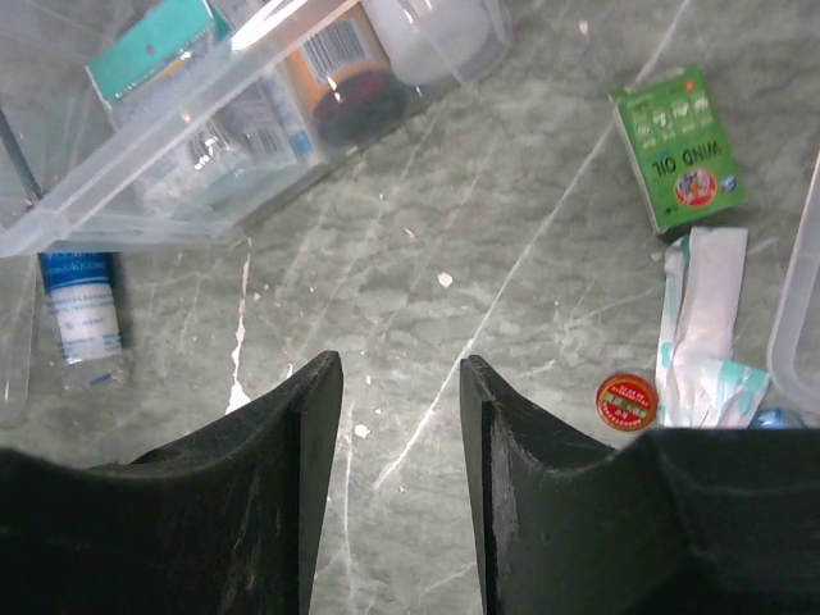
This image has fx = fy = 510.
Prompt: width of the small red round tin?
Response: 26 mm.

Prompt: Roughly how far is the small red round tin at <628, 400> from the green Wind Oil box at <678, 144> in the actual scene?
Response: 110 mm.

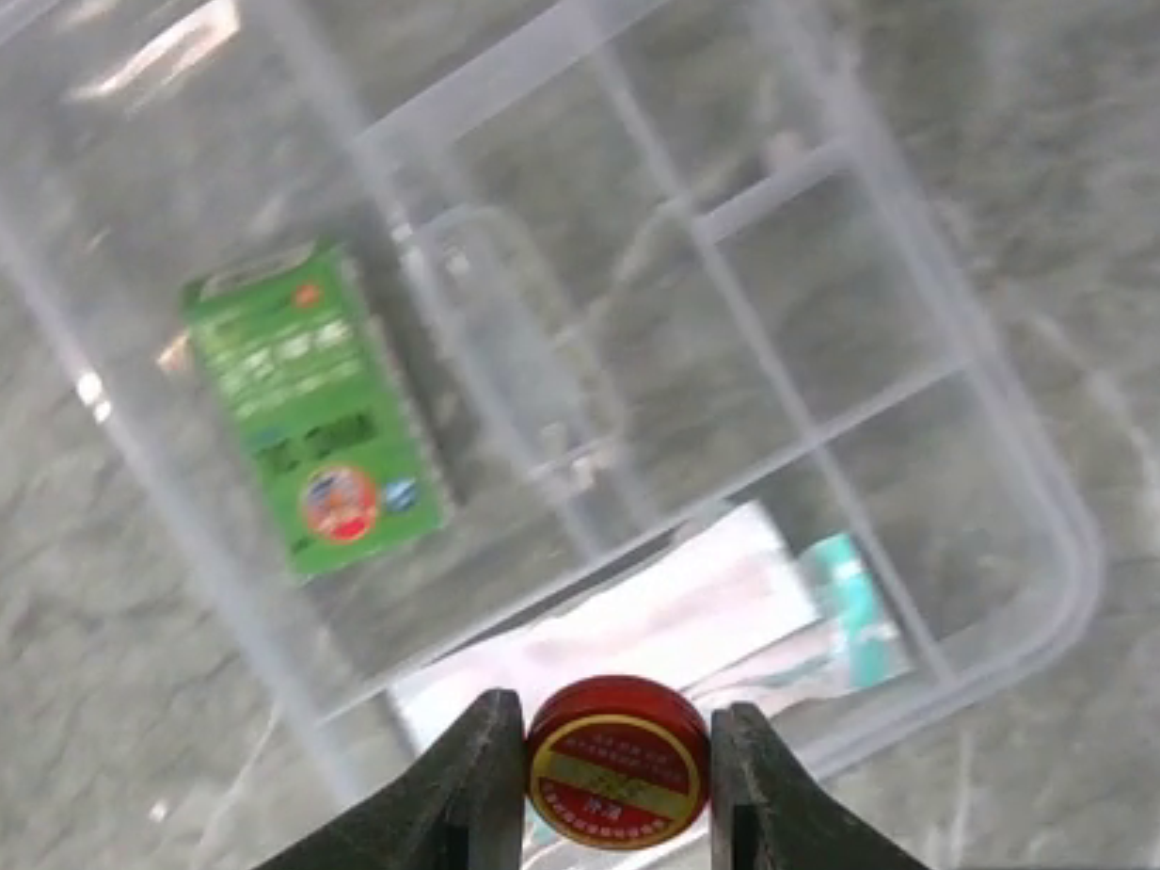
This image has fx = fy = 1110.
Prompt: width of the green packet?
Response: 34 mm.

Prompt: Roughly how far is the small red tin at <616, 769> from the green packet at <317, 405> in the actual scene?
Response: 112 mm.

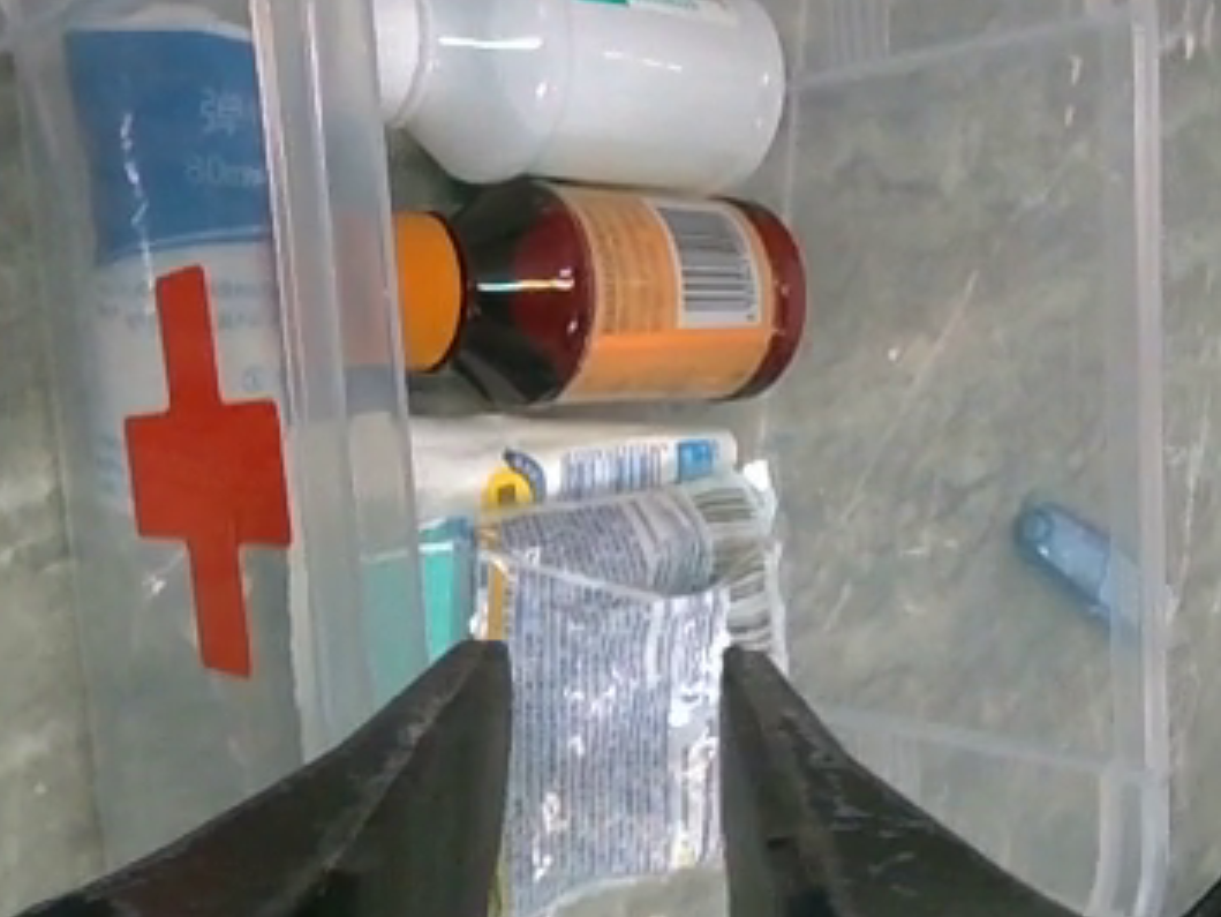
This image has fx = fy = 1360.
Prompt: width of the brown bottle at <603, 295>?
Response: 42 mm.

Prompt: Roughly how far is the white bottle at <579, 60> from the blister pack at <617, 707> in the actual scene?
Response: 122 mm.

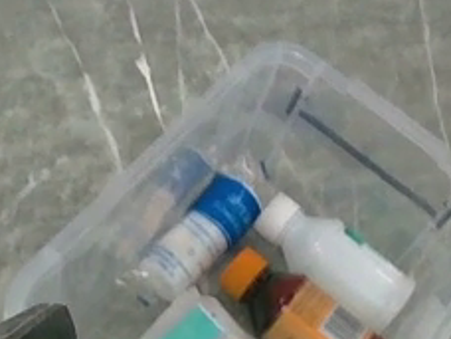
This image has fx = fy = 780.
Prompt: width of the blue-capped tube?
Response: 30 mm.

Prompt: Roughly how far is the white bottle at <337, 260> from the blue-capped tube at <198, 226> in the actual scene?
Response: 83 mm.

